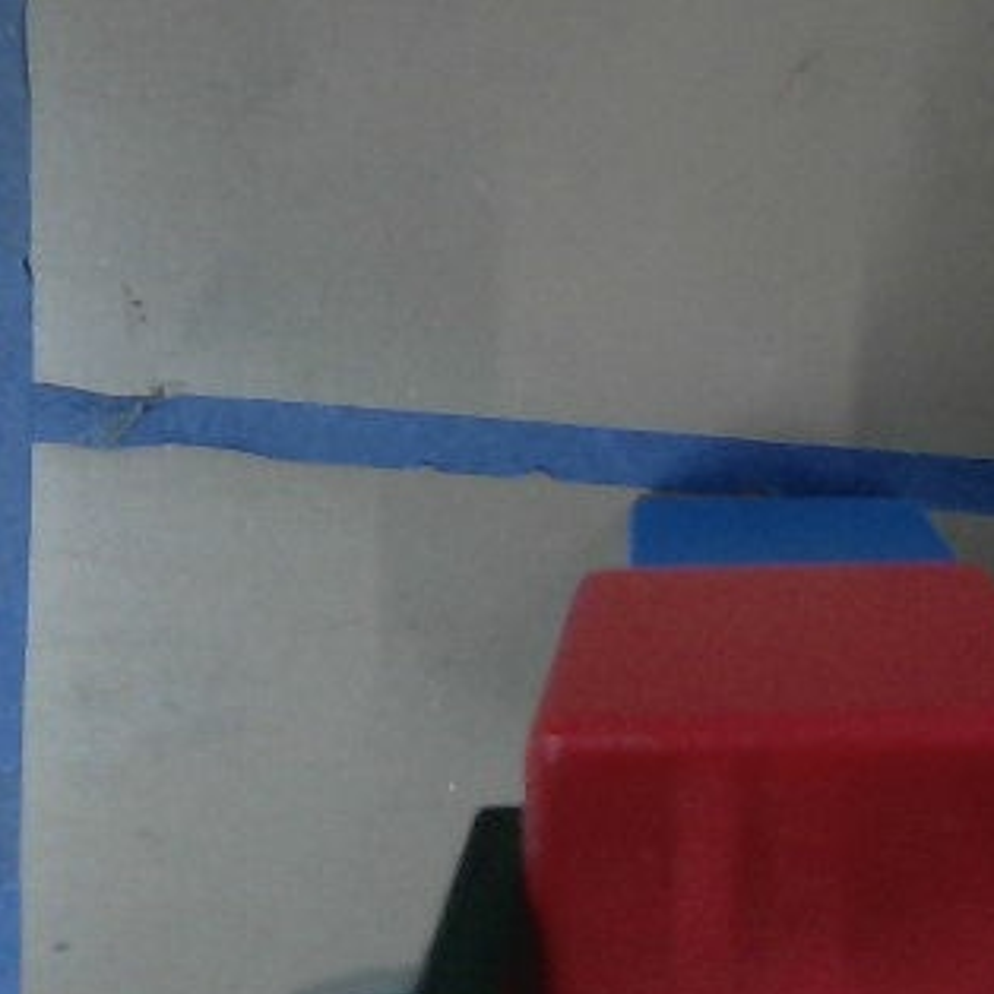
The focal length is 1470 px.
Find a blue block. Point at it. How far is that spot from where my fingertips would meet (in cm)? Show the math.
Where the fingertips would meet: at (792, 881), depth ~ 16.0 cm
Blue block: at (789, 536), depth ~ 22.2 cm
Forward = object depth - fingertip depth = 22.2 - 16.0 = 6.2 cm
Right of the fingertips ~ 0.4 cm
Down from the fingertips ~ -3.0 cm
Distance = sqrt(forward**2 + right**2 + down**2) = sqrt(6.2**2 + 0.4**2 + (-3.0)**2) = 6.9 cm
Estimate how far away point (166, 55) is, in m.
0.227
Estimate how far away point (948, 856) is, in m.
0.131
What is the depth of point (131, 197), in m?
0.231
